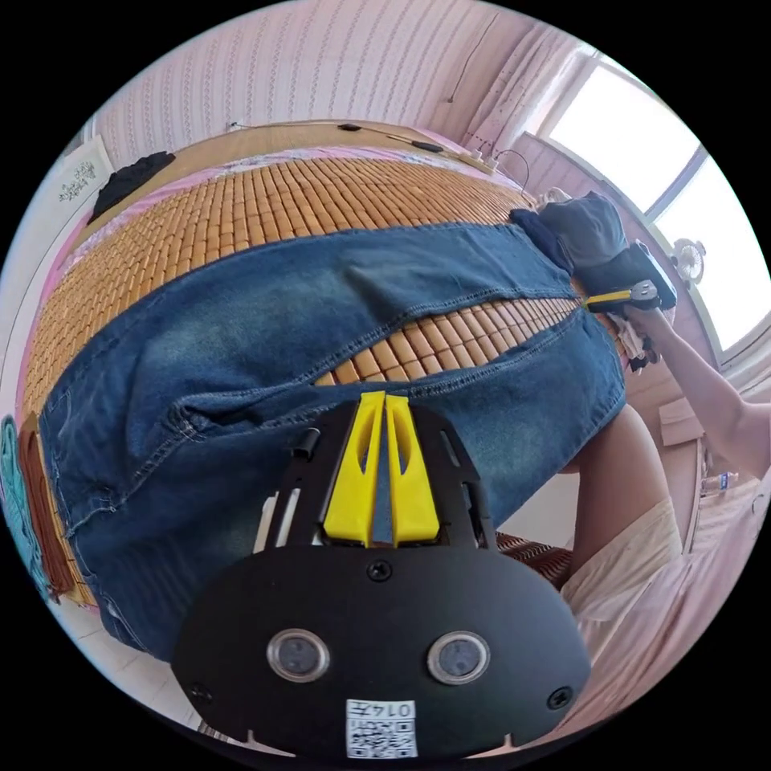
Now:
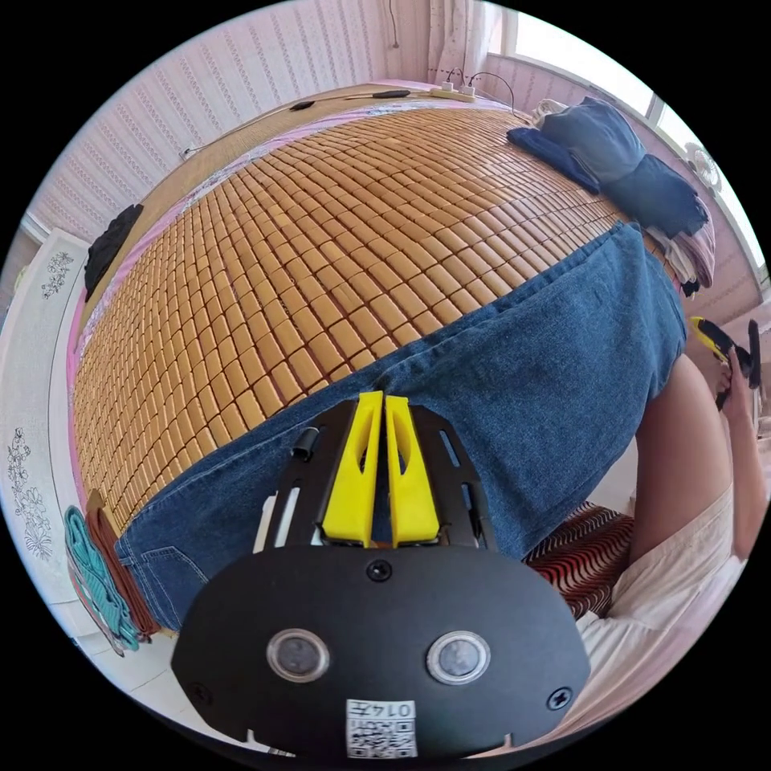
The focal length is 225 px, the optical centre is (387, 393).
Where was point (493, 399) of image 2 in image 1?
[458, 403]
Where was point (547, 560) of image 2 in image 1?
hidden
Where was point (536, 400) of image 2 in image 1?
[491, 412]
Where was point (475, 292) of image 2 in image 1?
[454, 326]
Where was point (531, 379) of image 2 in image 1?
[488, 395]
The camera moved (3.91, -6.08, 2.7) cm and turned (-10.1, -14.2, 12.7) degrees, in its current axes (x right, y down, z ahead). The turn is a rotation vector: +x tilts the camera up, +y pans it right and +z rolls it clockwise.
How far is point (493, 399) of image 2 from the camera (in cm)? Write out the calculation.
Same point in image 1: (458, 403)
Lens distortion: small
Corrected for the turn = (458, 403) rotated by (10.1, 14.2, -12.7) degrees = (523, 337)
Disparity in y = 337 - 399 = -62 px
Pixels from centre = 337 - 393 = -56 px
Depth = (focal length × move down - pixels from centre × move ahead) / disparity = (225 × (-6.08) - (-56) × 2.7) / (-62) = (-1368 - (-151.2)) / (-62) = -1216.8 / (-62) = 19.6 cm
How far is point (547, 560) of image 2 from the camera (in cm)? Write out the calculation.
Same point in image 1: hidden, so can't triangulate
Depth ≈ 29.0 cm
